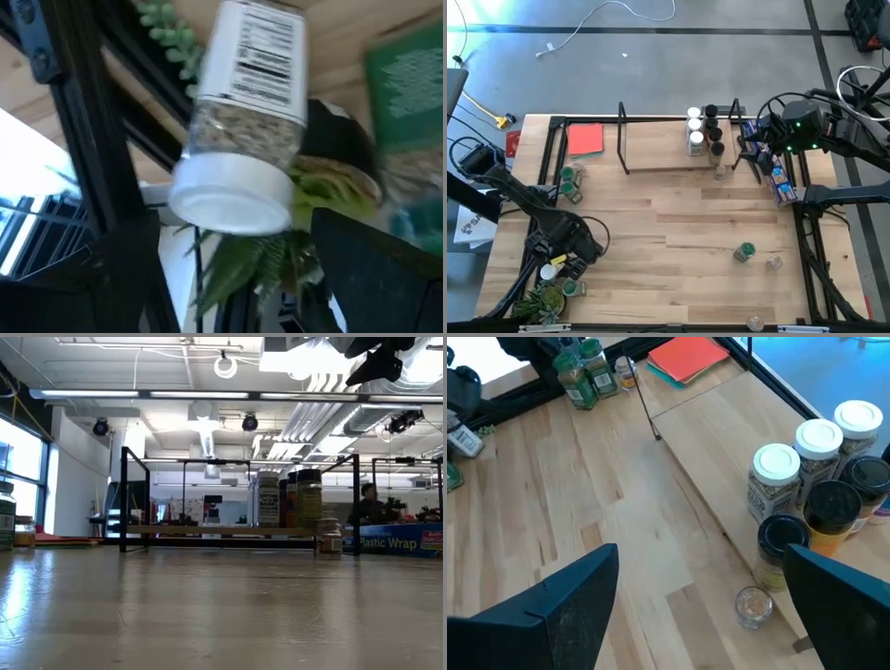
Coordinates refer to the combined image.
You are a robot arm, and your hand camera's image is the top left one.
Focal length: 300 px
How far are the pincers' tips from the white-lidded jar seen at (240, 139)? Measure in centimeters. 3.0 cm
